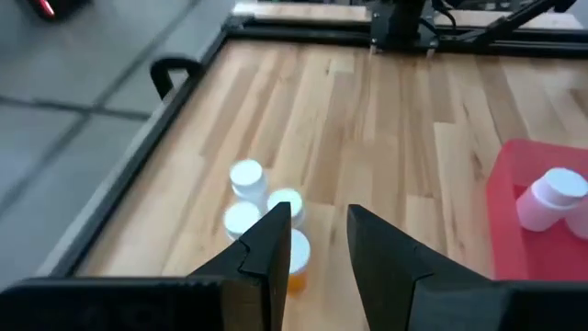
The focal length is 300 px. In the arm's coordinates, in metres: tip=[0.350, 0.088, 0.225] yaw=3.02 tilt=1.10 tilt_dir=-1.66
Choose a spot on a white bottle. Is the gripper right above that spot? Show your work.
White bottle: at (554, 194)
Where the gripper would land: below the image
Offset right in the image ≈ 0.241 m
Offset up in the image ≈ 0.121 m
Image right, in the arm's axes = (cos(yaw), sin(yaw)) = (cos(3.02), sin(3.02)) = (-0.993, 0.121)
Image up, in the arm's axes = (-sin(yaw), cos(yaw)) = (-0.121, -0.993)
Move = offset right × image right + offset up × image up = 0.241 × (-0.993, 0.121) + 0.121 × (-0.121, -0.993) = (-0.254, -0.091) m
Target = tip + move = (0.350, 0.088) + (-0.254, -0.091) = (0.096, -0.003) m
Distance to move = √((-0.254)² + (-0.091)²) = 0.270 m
Lined up (within 0.02 m)? 0.270 ≥ 0.02, so no
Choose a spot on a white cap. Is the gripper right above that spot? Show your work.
White cap: at (300, 245)
Where the gripper would land: below the image
Offset right in the image ≈ -0.016 m
Offset up in the image ≈ 0.075 m
Image right, in the arm's axes = (cos(yaw), sin(yaw)) = (cos(3.02), sin(3.02)) = (-0.993, 0.121)
Image up, in the arm's axes = (-sin(yaw), cos(yaw)) = (-0.121, -0.993)
Move = offset right × image right + offset up × image up = -0.016 × (-0.993, 0.121) + 0.075 × (-0.121, -0.993) = (0.007, -0.076) m
Target = tip + move = (0.350, 0.088) + (0.007, -0.076) = (0.357, 0.012) m
Distance to move = √(0.007² + (-0.076)²) = 0.076 m
Lined up (within 0.02 m)? 0.076 ≥ 0.02, so no
